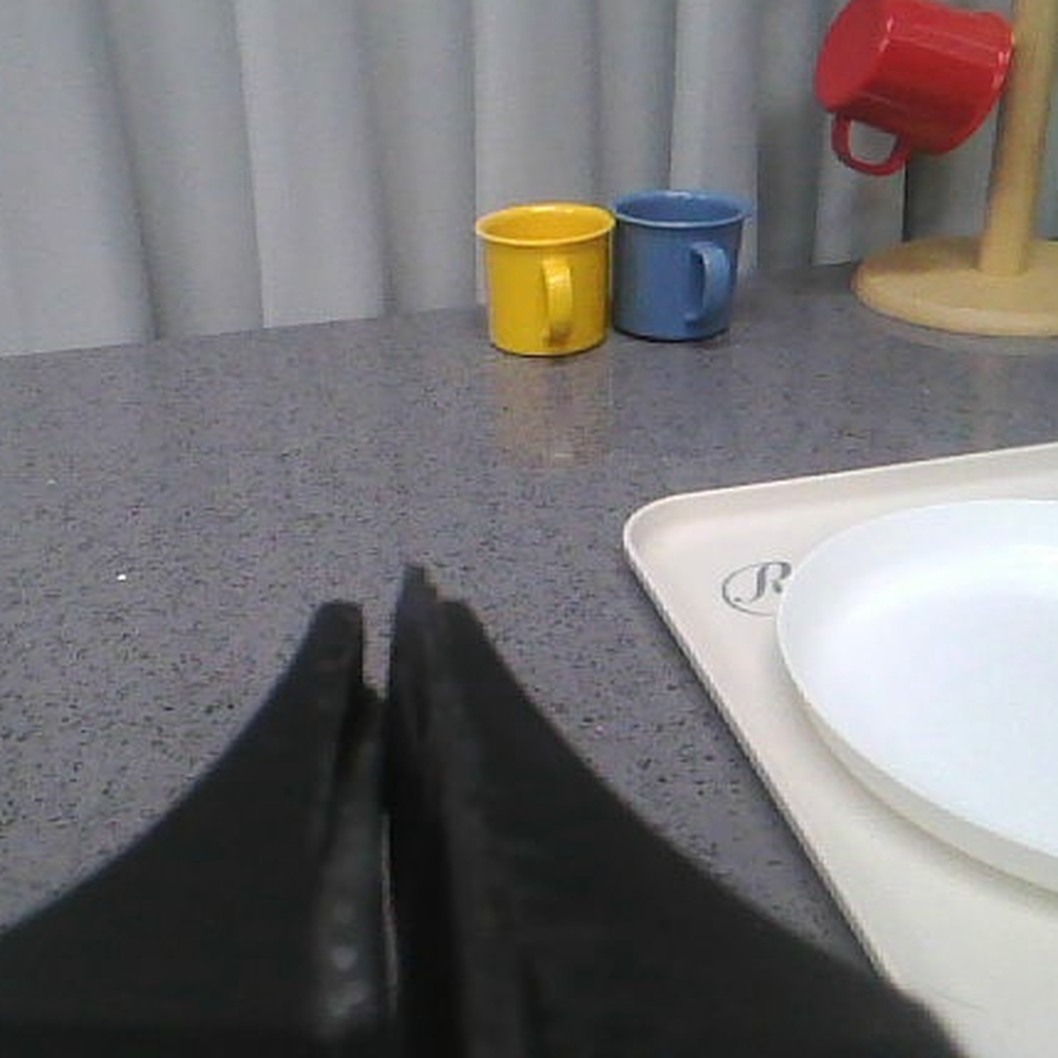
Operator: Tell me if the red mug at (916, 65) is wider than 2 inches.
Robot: yes
